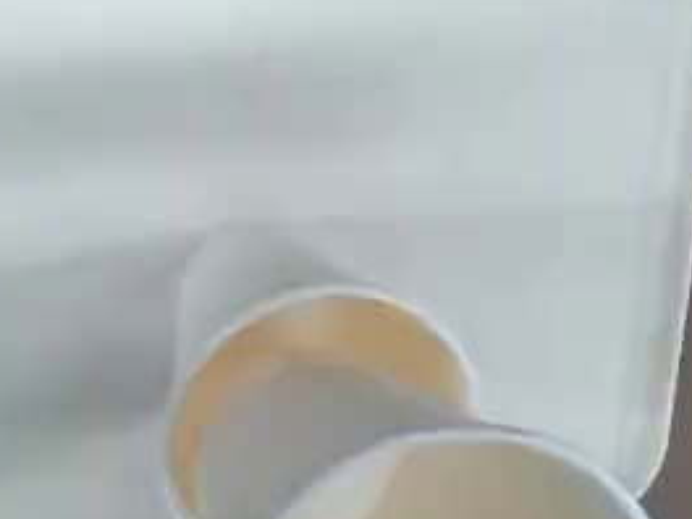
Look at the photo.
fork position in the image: can't see any fork
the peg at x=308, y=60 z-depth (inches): not found
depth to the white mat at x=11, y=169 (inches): 12
